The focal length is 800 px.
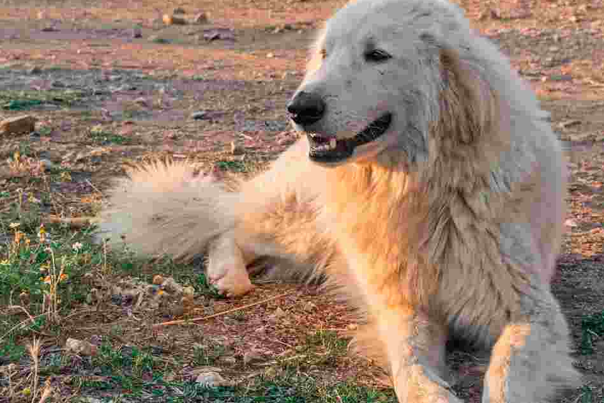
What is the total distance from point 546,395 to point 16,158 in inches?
150

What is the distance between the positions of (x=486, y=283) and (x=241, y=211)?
5.49ft

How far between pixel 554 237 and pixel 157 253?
202 cm

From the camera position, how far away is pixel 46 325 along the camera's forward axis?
316 cm

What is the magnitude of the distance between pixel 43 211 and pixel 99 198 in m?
0.39

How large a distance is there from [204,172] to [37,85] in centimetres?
378

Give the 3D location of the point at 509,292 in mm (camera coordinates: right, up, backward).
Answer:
(814, -355, -3118)

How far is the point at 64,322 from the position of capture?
3229 mm

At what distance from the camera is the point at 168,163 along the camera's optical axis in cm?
490

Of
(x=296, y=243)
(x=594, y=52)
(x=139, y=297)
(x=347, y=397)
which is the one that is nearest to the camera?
(x=347, y=397)

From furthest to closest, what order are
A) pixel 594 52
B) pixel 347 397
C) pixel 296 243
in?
pixel 594 52 > pixel 296 243 > pixel 347 397

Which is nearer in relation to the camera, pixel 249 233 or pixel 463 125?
pixel 463 125

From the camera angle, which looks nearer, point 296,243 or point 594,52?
point 296,243

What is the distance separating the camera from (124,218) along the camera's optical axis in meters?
4.28

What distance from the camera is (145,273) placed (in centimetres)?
399

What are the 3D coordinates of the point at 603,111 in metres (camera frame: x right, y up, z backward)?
(2.59, 0.77, -6.89)

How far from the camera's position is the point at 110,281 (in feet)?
11.9

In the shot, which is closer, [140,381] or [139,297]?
[140,381]

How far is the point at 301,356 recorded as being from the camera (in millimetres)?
3149

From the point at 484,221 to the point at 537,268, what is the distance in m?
0.29

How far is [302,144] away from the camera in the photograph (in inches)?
162

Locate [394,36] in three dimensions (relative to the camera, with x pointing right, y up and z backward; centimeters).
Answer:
(37, 65, -316)

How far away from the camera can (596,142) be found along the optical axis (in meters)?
6.13
